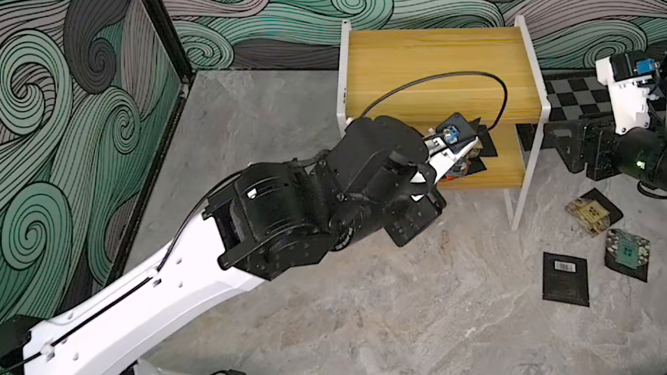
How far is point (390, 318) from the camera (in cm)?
86.0
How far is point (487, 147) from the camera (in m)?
0.894
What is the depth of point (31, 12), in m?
0.765
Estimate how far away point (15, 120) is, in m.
0.735
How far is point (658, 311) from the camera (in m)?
0.867
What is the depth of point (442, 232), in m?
0.962
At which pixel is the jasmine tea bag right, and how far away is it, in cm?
(628, 254), 92.9 cm
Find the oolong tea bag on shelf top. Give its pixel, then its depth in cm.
(589, 215), 97.6 cm
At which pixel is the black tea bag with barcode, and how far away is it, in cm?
(565, 278), 90.4 cm
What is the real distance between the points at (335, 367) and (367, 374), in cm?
5.2
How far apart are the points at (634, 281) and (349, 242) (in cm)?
67.7
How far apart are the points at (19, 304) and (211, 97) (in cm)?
55.8
